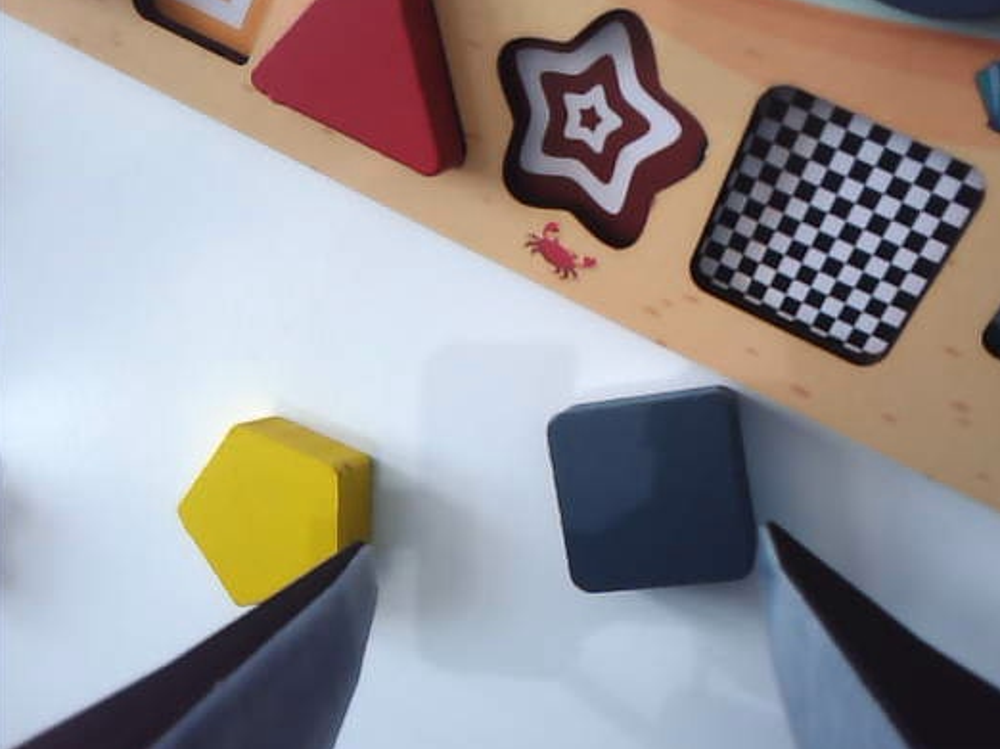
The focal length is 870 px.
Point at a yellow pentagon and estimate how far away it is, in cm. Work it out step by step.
Position in the image: (276, 508)
Edges: (195, 545), (357, 450)
Size in pixels = sqrt((357 - 195)^2 + (545 - 450)^2) = 188 px
Actual size ≈ 3.7 cm
Depth = focal length * actual size / size in pixels = 870 * 3.7 / 188 = 17.1 cm
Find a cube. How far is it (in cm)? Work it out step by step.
Position in the image: (656, 489)
Edges: (639, 397), (666, 587)
Size in pixels = sqrt((666 - 639)^2 + (587 - 397)^2) = 192 px
Actual size ≈ 3.3 cm
Depth = focal length * actual size / size in pixels = 870 * 3.3 / 192 = 15.0 cm
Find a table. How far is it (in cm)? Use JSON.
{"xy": [225, 272], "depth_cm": 16.8}
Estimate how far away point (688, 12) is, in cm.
12.1
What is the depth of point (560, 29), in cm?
12.9
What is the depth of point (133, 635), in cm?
19.3
